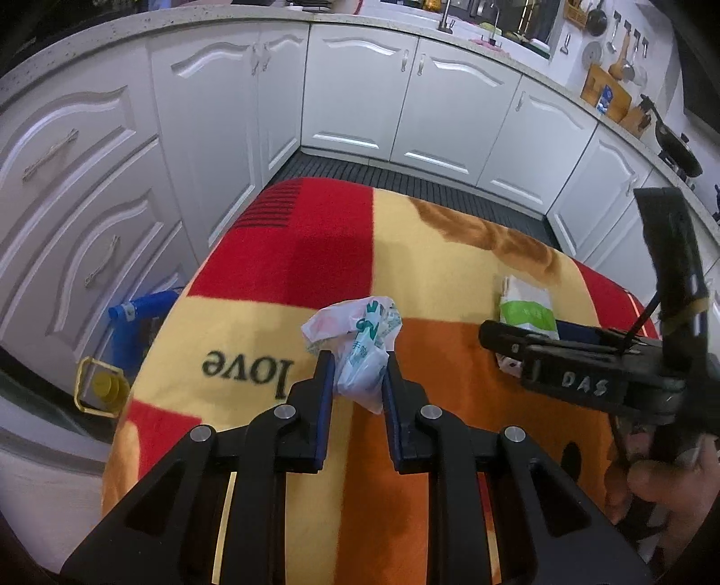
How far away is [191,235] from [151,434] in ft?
2.055

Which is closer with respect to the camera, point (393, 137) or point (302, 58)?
point (302, 58)

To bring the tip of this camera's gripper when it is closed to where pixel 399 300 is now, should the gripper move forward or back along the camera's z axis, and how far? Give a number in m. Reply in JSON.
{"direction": "forward", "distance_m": 0.065}

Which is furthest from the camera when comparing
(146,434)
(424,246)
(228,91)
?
(228,91)

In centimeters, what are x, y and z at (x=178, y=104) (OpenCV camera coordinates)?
(-36.3, -38.5, 37.6)

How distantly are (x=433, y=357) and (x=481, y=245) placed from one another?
0.133 metres

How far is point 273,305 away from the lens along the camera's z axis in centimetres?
17.9

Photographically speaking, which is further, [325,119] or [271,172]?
[325,119]

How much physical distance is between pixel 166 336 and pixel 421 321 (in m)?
0.177

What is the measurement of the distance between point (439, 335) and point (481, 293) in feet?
0.196

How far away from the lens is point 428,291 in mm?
203

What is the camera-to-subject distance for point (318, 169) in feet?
4.002

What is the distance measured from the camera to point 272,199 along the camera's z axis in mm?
247

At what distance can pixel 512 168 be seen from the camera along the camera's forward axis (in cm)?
113.5

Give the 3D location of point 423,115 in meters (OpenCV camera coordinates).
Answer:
(0.302, -0.806, 1.041)

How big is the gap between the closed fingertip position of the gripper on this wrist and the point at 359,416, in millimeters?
38

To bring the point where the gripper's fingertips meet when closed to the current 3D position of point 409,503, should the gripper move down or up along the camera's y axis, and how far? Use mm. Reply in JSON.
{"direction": "down", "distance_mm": 80}

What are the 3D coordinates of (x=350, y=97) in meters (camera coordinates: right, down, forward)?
(-0.030, -0.888, 1.030)

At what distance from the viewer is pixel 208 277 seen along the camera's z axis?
18.5 cm

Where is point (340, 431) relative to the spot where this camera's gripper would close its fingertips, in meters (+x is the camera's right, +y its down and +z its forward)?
(-0.009, 0.041, 0.008)

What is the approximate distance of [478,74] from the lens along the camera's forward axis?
0.809 meters

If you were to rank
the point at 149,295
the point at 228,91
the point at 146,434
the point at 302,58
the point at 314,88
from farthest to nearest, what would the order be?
the point at 314,88 > the point at 302,58 > the point at 228,91 > the point at 149,295 > the point at 146,434

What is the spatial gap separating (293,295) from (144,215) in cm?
46.1

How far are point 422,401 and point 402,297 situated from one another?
117mm

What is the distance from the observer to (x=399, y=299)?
0.196m

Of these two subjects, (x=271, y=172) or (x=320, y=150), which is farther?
(x=320, y=150)

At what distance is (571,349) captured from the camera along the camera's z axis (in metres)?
0.099
